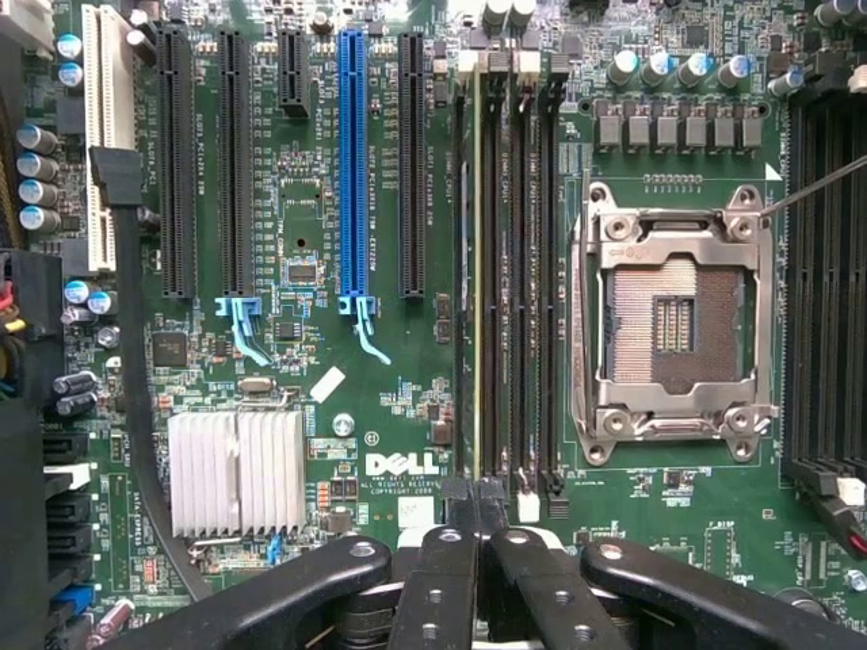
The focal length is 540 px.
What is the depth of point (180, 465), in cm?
18.2
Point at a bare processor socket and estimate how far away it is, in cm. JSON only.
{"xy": [675, 317], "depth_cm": 19.5}
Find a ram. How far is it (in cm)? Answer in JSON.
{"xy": [478, 270], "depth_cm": 18.0}
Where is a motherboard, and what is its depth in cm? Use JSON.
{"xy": [293, 178], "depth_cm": 19.0}
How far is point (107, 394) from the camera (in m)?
0.190
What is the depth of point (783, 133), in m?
0.197
